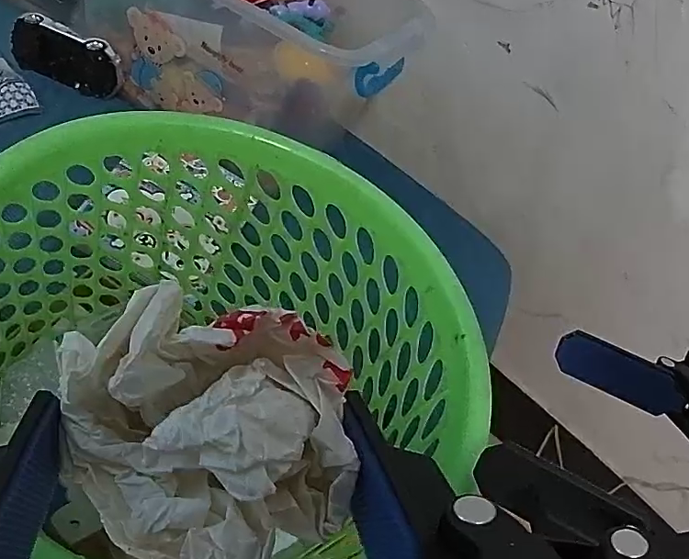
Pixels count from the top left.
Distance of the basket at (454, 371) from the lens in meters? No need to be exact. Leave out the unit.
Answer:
0.28
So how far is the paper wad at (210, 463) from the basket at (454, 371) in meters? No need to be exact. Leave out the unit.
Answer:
0.21
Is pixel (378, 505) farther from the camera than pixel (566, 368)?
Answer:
no
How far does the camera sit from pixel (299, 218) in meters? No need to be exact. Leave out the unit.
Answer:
0.35
